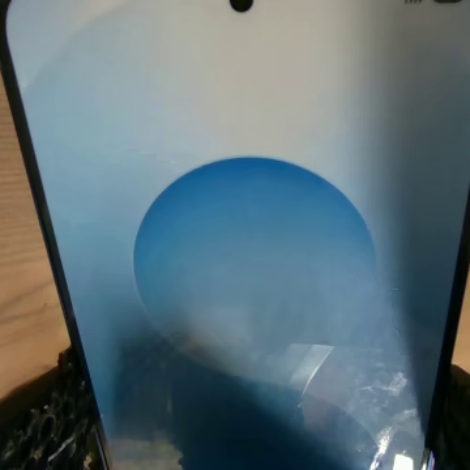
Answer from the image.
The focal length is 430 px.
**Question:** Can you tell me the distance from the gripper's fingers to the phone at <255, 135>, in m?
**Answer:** 0.056

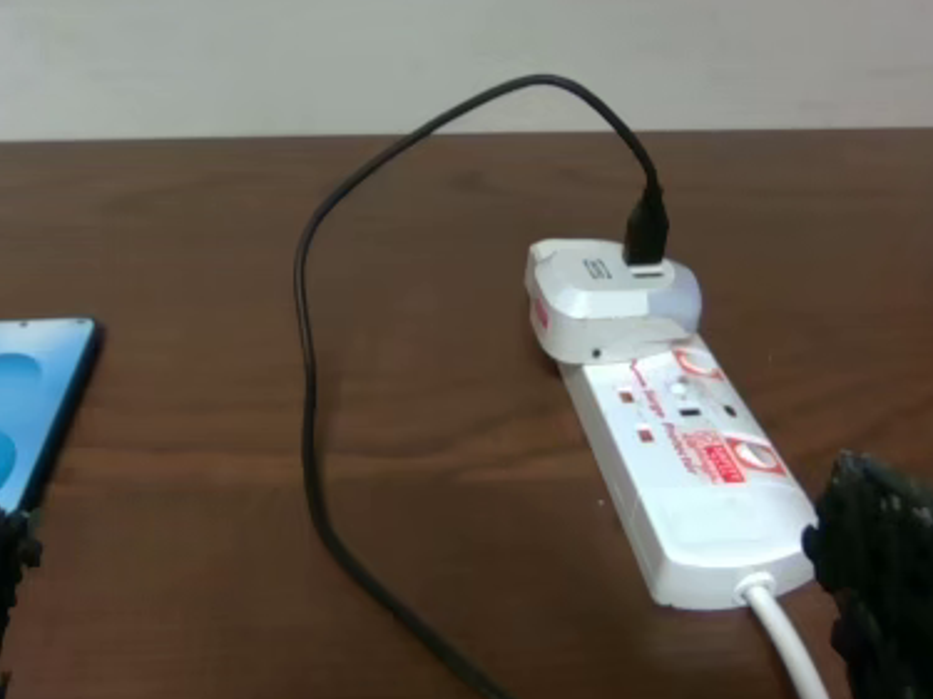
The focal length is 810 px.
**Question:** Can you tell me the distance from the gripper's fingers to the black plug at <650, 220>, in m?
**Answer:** 0.276

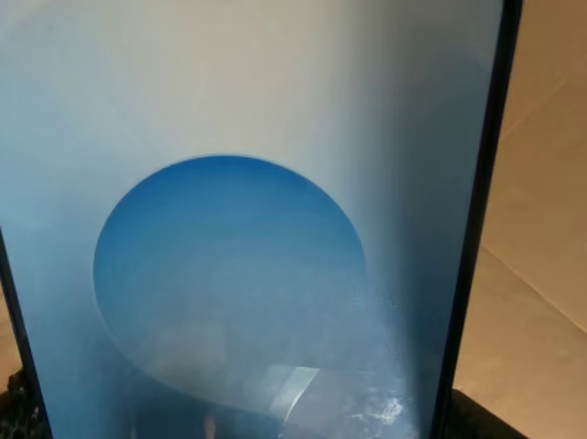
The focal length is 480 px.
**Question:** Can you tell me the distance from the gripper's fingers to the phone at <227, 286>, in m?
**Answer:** 0.031

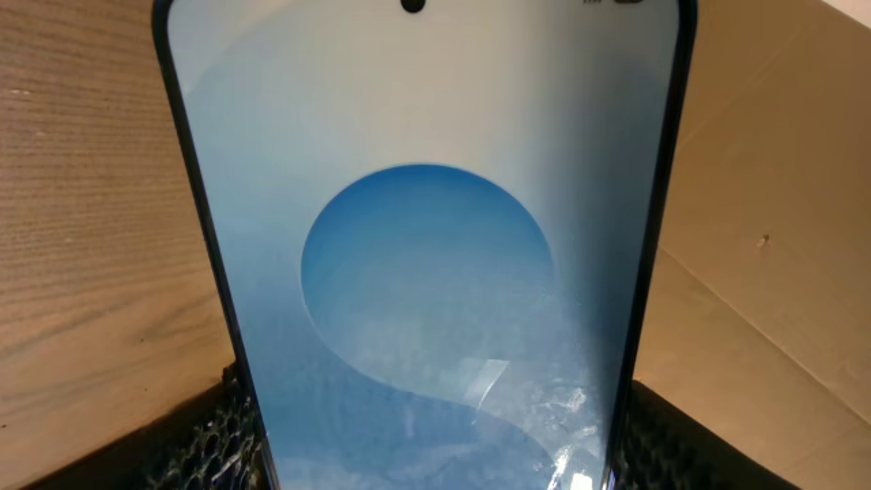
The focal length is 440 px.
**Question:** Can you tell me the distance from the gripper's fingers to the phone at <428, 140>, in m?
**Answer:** 0.056

